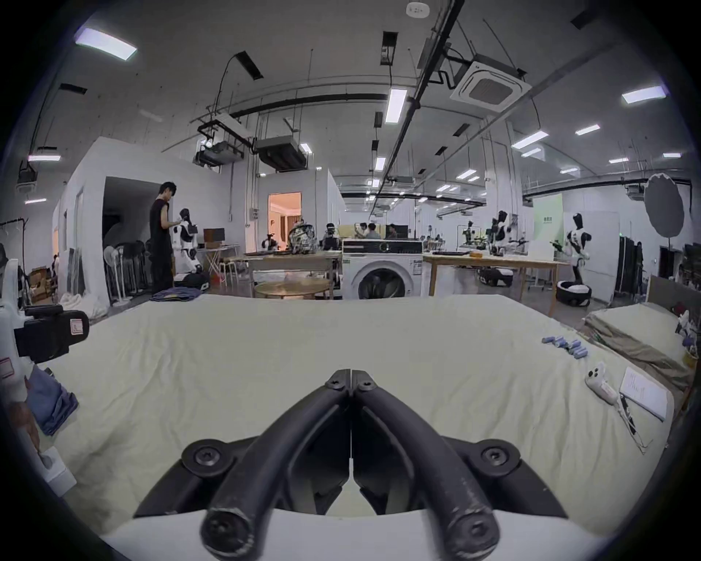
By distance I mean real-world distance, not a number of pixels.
The direct distance between the spot at (188, 198) and the spot at (315, 179) works out to 3.77 meters.
The direct distance between the spot at (191, 228) and the spot at (372, 275) works out to 3.49 meters.
The direct distance between the spot at (254, 357) and the spot at (395, 193) works out to 8.59 meters.
From where the picture was taken, the spot at (372, 275) is about 1.51 meters away.
